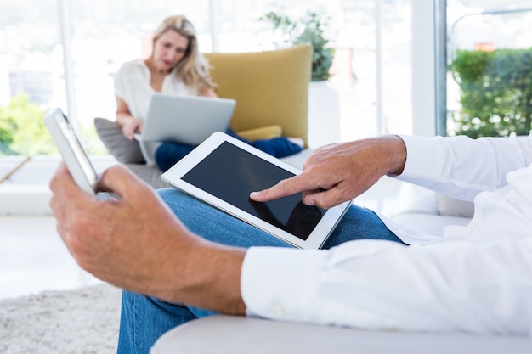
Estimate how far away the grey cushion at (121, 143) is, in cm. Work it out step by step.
Edge pixels: (95, 118), (141, 164)
Real span ≈ 27.3 cm
Span in the image = √((141 - 95)² + (164 - 118)²) = 65 px
Focal length ≈ 670 px
Distance = focal length · real span / span in the image = 670 · 27.3 / 65 = 281.4 cm
